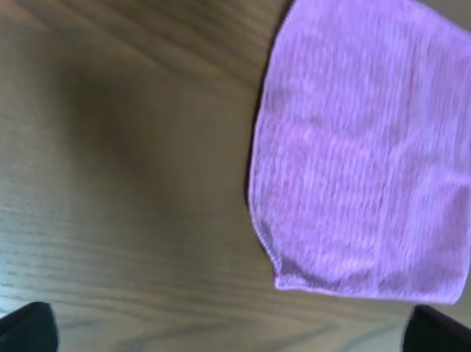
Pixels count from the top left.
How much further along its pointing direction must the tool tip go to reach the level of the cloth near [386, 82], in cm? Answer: 30.7
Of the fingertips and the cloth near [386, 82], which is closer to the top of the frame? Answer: the cloth near [386, 82]
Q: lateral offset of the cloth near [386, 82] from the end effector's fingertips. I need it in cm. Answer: right by 15.3
